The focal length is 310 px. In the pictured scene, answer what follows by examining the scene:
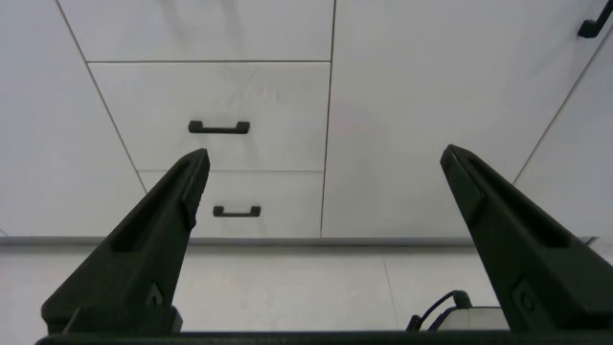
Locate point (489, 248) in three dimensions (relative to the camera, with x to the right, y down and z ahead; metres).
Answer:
(0.059, 0.023, 0.099)

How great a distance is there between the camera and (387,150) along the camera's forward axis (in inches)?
23.01

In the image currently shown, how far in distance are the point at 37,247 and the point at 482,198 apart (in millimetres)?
1068

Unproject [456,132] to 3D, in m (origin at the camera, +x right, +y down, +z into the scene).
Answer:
(0.271, -0.078, 0.560)

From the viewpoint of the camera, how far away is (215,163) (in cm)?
60.0

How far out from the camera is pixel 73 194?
0.642 meters

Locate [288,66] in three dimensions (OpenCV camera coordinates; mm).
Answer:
(-26, -168, 478)

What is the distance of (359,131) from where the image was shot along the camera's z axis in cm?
55.7

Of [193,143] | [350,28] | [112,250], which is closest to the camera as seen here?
[112,250]

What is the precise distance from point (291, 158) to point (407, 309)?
0.463 meters

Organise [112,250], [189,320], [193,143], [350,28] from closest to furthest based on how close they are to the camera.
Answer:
[112,250]
[350,28]
[193,143]
[189,320]

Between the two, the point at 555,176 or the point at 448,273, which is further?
the point at 448,273

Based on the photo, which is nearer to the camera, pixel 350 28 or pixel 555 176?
pixel 350 28

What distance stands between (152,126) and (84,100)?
11.1 cm

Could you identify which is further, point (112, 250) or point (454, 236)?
point (454, 236)

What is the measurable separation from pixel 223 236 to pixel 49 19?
49.8 cm

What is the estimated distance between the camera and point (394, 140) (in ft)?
1.870

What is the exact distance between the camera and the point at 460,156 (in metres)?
0.119

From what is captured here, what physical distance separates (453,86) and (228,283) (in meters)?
0.651

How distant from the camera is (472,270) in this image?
80.2 cm

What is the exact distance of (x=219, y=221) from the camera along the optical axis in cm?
70.9

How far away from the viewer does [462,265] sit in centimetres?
81.1

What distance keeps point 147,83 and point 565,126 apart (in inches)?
28.44
